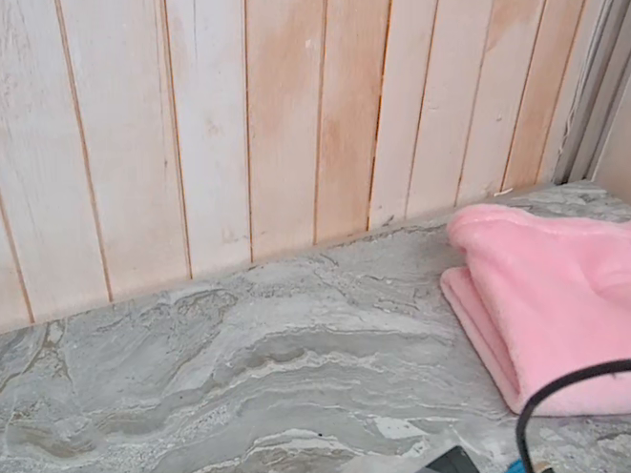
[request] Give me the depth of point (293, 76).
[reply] ~56.8 cm
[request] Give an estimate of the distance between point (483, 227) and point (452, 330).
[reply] ~8.1 cm
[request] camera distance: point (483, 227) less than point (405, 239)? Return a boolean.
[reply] True
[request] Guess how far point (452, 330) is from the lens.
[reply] ~52.6 cm
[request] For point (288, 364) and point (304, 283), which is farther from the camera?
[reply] Point (304, 283)
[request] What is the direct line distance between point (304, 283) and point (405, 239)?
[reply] ~12.5 cm
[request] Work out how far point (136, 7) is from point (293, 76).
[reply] ~13.8 cm
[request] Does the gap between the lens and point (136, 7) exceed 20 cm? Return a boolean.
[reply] True
